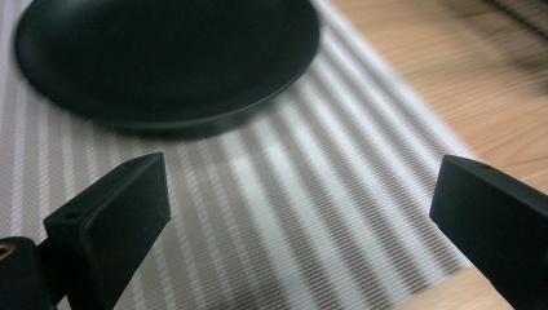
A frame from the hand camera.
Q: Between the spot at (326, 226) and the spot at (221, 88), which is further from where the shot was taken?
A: the spot at (221, 88)
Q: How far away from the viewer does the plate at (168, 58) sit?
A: approx. 20.8 cm
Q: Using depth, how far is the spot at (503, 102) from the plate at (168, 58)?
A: approx. 25.7 cm
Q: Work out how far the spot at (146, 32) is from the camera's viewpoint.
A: approx. 22.1 cm
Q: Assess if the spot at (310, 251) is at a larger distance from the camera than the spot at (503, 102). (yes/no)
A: no
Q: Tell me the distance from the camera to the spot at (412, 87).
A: approx. 21.7 cm
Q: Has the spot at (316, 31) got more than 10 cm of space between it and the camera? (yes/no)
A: yes
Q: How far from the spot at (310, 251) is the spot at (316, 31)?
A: approx. 15.1 cm
